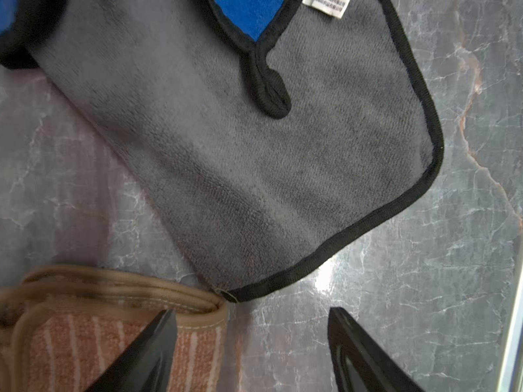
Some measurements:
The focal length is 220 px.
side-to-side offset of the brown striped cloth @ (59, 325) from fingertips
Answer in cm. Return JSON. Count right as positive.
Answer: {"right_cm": -10.3}
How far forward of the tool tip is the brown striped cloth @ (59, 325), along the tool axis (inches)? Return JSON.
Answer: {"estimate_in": 0.5}
